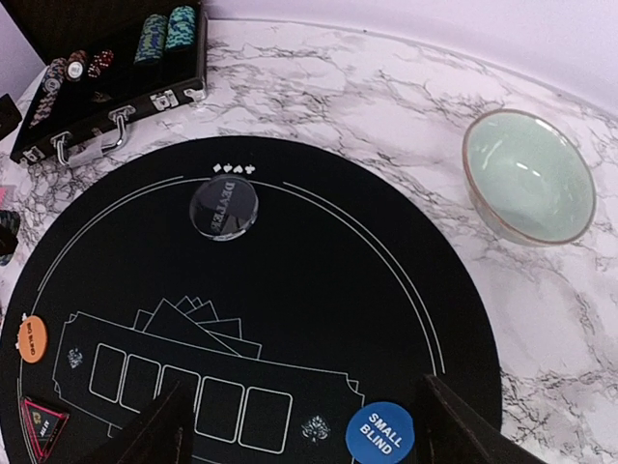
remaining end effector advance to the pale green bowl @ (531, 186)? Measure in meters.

Roughly 0.164 m.

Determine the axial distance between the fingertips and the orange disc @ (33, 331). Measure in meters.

Roughly 0.122 m.

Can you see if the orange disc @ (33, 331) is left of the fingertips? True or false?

True.

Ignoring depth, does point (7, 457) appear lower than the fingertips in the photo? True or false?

True.

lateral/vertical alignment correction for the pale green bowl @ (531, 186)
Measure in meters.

Right 0.194 m, up 0.019 m.

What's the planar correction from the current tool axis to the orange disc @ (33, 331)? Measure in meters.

Left 0.273 m, down 0.115 m.

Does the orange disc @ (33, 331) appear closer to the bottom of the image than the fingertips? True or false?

False.

